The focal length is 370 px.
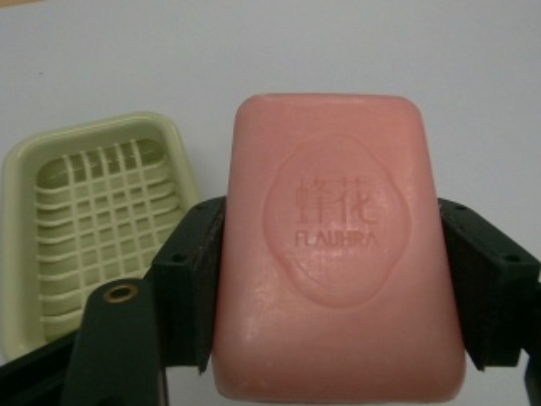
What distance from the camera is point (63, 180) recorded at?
197 millimetres

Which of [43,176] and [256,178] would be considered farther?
[43,176]

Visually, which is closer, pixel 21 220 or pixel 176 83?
pixel 21 220

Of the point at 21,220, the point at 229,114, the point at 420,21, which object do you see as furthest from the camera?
the point at 420,21

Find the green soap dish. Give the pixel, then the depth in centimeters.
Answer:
(19, 254), 15.9 centimeters

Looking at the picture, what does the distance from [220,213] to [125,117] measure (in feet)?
0.457

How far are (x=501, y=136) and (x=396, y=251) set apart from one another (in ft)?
0.745

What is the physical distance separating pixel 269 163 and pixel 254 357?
3.8 centimetres

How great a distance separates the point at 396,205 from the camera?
0.073m

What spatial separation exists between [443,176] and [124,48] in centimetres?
24.5

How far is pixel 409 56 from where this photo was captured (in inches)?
11.21

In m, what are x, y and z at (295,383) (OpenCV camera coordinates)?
(0.004, 0.032, 0.064)

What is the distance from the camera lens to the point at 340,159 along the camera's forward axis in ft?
0.254

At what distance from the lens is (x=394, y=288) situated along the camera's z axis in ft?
0.221

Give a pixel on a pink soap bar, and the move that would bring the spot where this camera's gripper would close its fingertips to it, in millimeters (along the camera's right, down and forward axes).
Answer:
(338, 246), offset (-2, 1, -43)

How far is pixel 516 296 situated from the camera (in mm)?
62

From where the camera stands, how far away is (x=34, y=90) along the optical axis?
0.252m

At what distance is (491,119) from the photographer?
0.252 meters

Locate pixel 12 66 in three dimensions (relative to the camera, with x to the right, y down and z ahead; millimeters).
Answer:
(-180, -95, 264)
